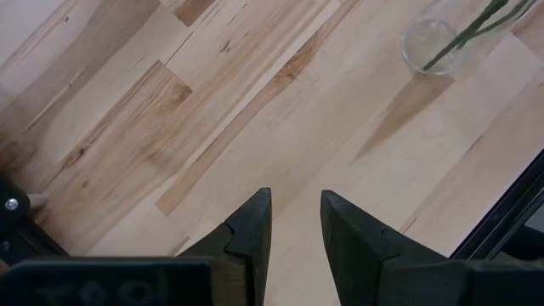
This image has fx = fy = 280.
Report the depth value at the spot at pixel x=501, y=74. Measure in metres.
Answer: 0.255
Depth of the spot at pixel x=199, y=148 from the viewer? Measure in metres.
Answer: 0.247
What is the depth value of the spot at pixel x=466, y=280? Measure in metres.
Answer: 0.037
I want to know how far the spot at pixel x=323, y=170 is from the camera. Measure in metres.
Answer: 0.249
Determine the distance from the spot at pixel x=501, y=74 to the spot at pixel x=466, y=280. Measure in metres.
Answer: 0.302
